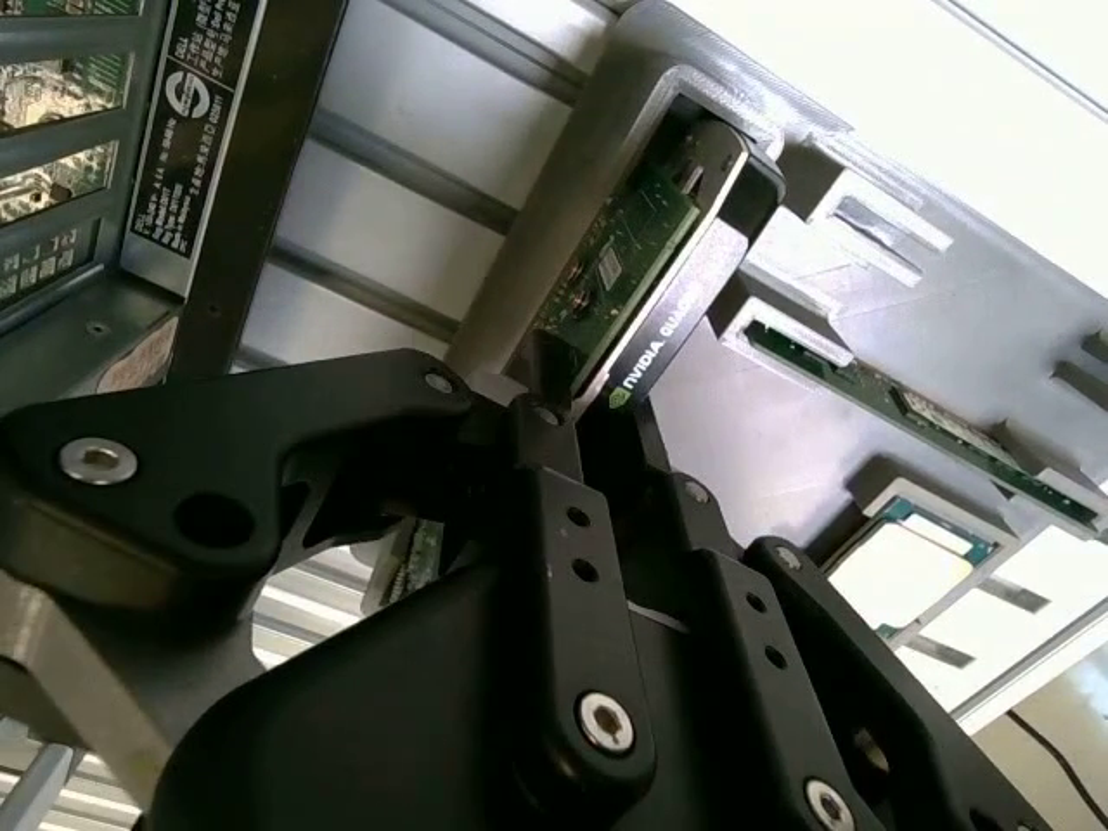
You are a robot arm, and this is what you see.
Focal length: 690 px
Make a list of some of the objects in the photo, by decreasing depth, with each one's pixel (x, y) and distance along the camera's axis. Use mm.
green RAM stick: [866, 386]; 194 mm
green RAM stick: [637, 232]; 136 mm

